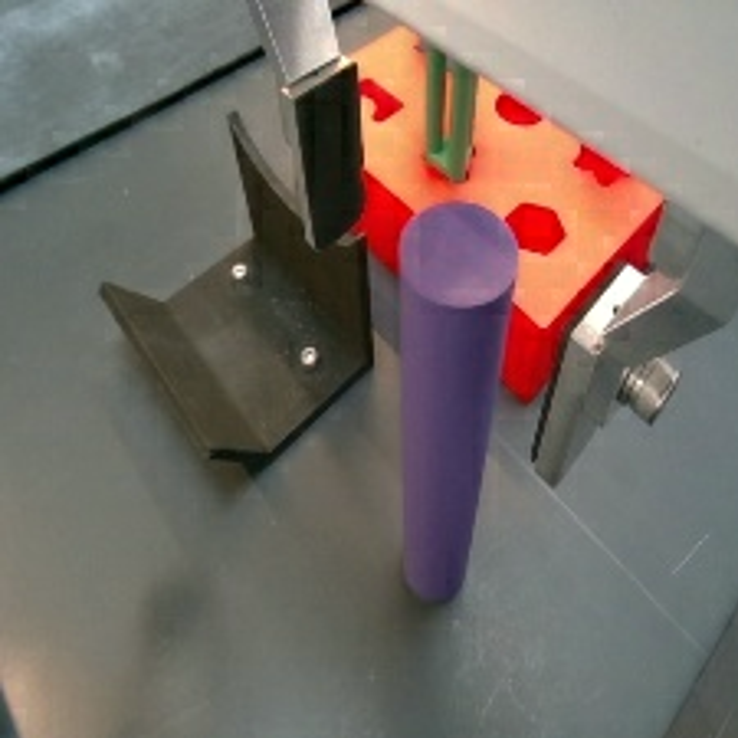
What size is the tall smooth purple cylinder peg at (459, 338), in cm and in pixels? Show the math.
Actual size ≈ 14.1 cm
Edges: (459, 205), (459, 585)
Size in the image = 585 - 205 = 380 px
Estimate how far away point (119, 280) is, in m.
0.344
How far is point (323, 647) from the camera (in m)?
0.238
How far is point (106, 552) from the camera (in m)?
0.258
